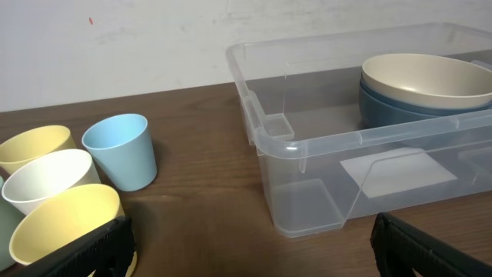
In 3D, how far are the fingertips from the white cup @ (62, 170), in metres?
Something like 0.283 metres.
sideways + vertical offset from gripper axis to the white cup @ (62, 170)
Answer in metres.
Move 0.212 metres left and 0.085 metres down.
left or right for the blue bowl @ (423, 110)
I'd say right.
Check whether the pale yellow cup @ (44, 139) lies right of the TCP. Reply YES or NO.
NO
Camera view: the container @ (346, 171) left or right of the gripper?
For the container @ (346, 171), it's right.
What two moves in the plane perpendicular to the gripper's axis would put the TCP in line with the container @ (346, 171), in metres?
It's 0.084 metres right and 0.045 metres down.
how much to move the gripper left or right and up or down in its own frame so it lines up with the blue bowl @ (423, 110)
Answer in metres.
The gripper should go 0.215 metres right and 0.029 metres down.
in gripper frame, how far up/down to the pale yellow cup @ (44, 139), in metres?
Shift 0.070 metres down.
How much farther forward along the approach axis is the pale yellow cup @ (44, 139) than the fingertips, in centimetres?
Looks like 21.6 centimetres.
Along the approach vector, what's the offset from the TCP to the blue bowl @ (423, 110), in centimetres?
21.7 centimetres.
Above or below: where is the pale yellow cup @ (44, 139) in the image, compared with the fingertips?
The pale yellow cup @ (44, 139) appears above the fingertips in the image.
